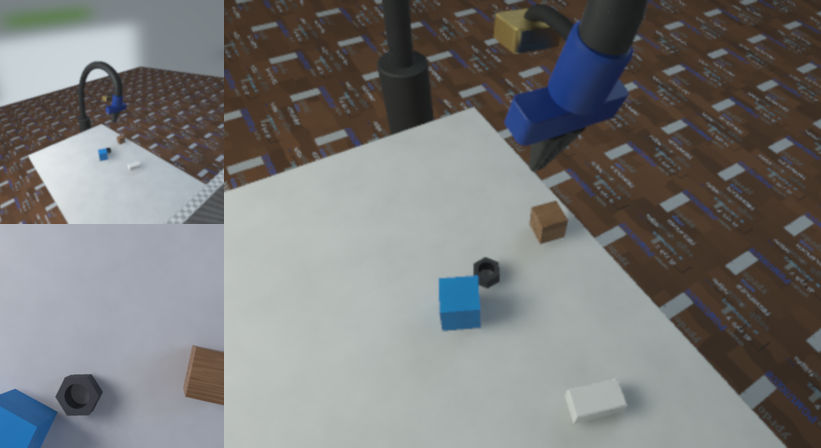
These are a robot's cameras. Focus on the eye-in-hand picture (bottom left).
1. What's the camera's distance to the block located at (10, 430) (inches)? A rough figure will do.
10
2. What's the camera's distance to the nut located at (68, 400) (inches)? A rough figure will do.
11
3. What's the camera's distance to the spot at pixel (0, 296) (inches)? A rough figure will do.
11
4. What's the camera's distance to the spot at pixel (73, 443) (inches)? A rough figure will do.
11
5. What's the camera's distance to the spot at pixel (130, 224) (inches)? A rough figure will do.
11
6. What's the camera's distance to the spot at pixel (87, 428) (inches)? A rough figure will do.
11
